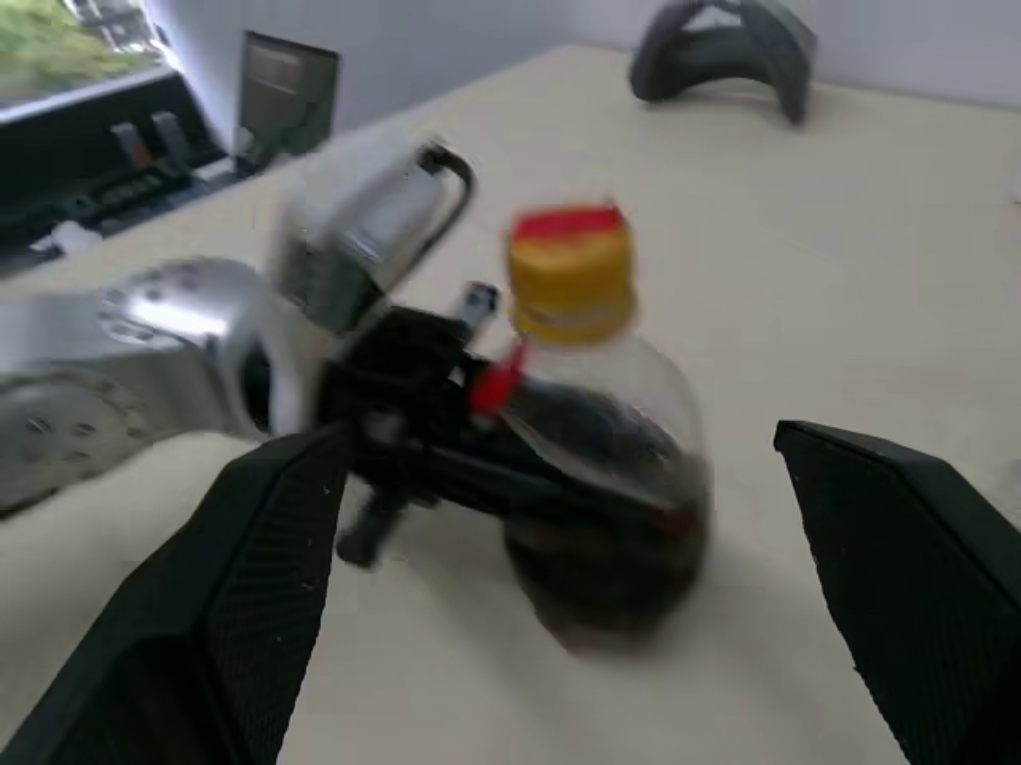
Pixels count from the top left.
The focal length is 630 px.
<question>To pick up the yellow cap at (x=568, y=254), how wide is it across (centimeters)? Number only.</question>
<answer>2.9</answer>
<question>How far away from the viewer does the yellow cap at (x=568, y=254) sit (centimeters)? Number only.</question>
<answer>14.4</answer>
